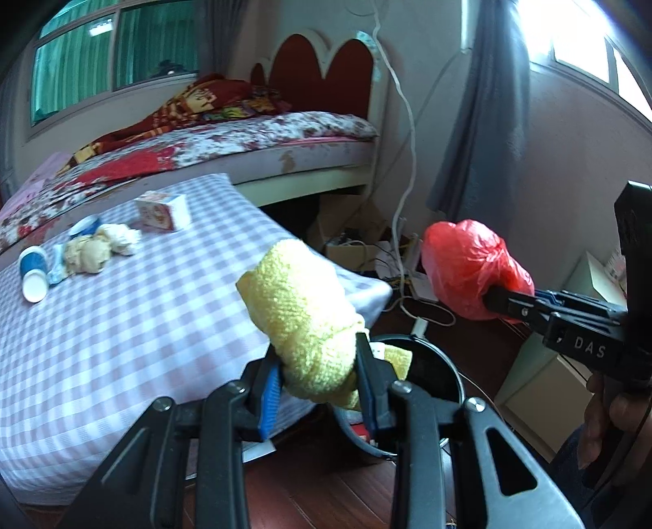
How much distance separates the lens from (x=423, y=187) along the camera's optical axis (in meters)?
0.897

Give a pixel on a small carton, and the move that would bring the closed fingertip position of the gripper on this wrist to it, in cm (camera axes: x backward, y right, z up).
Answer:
[163,212], offset (-18.5, -23.4, 13.3)

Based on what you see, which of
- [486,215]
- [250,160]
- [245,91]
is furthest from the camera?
[245,91]

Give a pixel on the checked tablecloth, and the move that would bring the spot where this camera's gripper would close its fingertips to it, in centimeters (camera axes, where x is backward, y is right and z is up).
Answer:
(122, 326), offset (-6.5, -20.1, -1.5)

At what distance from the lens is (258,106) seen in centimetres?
117.6

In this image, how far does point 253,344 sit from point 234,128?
2.458 feet

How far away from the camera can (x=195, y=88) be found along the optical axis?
44.74 inches

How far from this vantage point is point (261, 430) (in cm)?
6.4

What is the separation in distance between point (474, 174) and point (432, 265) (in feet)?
2.038

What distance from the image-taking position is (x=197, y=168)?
0.577 meters

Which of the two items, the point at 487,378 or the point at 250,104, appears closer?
the point at 487,378

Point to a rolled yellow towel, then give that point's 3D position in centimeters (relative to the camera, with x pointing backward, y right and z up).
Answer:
(302, 313), at (-10.2, -0.7, -1.5)

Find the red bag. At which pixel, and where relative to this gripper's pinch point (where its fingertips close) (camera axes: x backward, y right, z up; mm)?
(473,269), offset (-5, 97, 40)

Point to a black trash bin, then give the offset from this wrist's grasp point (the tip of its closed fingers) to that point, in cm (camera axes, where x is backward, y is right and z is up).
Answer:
(440, 366), offset (-28.5, 23.4, -13.7)

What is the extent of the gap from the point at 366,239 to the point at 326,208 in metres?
0.221

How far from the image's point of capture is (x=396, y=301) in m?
0.846

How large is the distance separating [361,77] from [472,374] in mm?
1226

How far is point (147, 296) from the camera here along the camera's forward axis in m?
0.229

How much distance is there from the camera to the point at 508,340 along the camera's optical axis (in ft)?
2.381

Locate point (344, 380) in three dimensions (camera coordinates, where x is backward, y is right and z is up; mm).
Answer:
(-98, 11, -43)

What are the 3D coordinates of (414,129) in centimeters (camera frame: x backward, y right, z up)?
(-81.2, 38.1, 59.0)

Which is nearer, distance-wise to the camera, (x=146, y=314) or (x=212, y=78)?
(x=146, y=314)

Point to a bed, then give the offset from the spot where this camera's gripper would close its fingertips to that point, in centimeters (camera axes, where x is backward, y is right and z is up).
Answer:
(228, 147), offset (-47.7, -25.6, 40.6)
